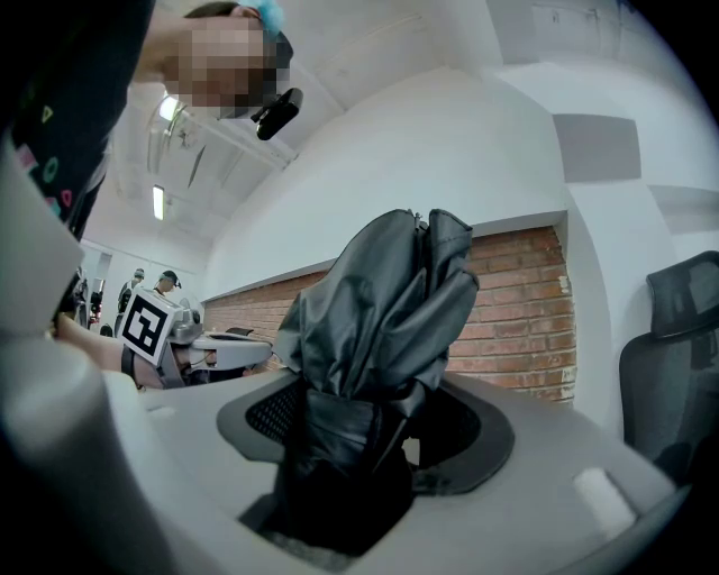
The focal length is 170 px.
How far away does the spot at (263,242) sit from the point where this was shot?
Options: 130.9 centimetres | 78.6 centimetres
130.9 centimetres
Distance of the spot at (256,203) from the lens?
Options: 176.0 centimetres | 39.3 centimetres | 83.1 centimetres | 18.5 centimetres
176.0 centimetres
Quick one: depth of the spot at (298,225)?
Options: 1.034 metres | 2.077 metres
1.034 metres
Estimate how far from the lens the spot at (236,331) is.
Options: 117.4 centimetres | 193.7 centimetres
117.4 centimetres
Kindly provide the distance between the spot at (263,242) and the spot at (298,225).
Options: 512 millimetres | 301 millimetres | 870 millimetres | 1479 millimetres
512 millimetres
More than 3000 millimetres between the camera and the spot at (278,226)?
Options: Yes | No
No
